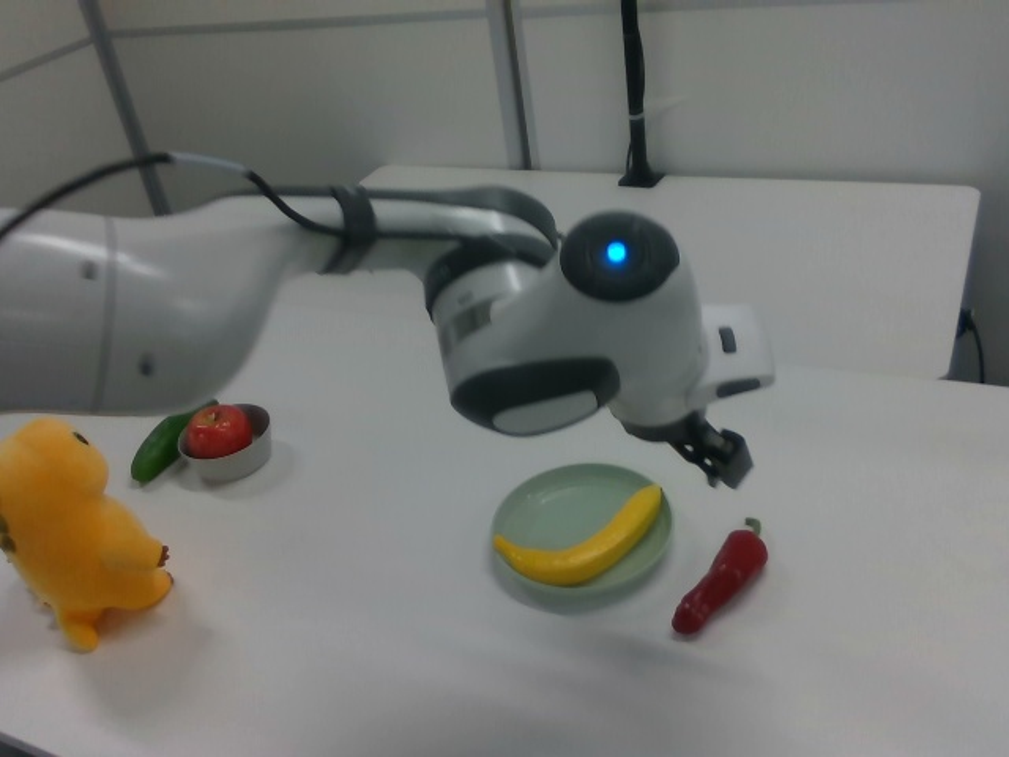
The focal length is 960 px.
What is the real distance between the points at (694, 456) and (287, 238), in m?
0.39
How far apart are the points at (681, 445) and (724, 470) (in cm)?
4.0
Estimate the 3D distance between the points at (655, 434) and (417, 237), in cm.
24.2
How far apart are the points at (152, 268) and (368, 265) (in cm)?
18.5
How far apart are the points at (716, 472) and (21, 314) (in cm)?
54.8
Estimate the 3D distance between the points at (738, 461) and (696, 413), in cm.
7.0
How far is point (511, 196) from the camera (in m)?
0.66
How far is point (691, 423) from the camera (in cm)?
74.1
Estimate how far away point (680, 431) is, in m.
0.74
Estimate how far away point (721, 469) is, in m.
0.78
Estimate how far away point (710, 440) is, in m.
0.77
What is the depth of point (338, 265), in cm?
64.1
